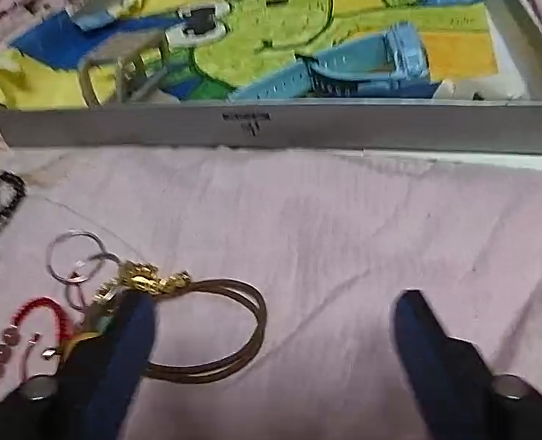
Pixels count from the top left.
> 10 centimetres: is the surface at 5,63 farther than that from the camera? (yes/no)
yes
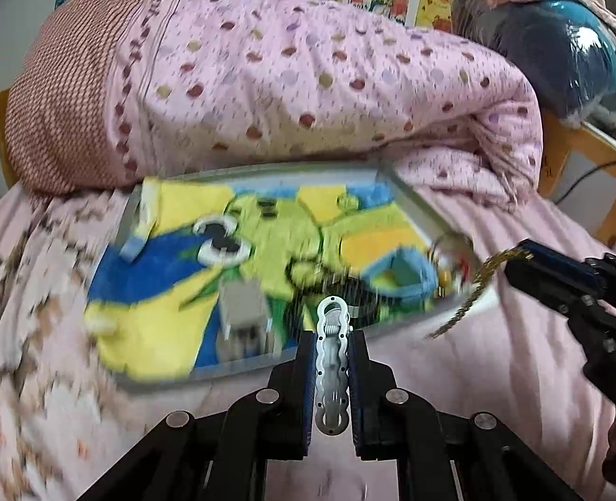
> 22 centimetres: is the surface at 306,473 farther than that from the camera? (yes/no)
no
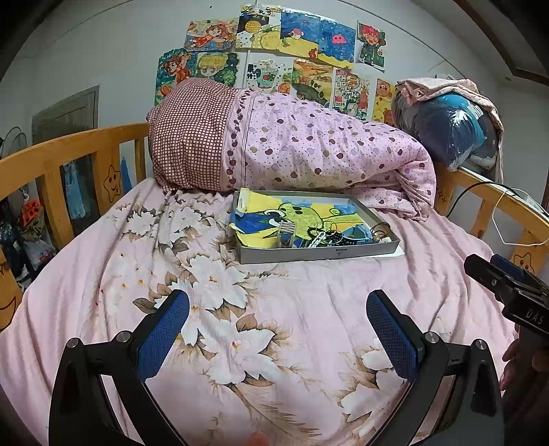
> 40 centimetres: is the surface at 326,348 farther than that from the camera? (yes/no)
no
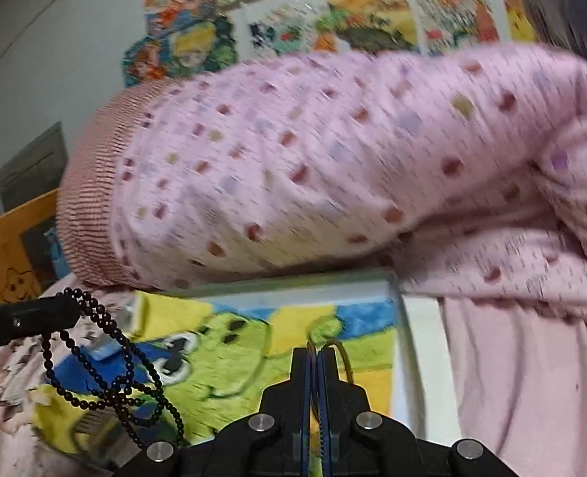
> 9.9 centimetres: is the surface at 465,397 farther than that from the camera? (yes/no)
yes
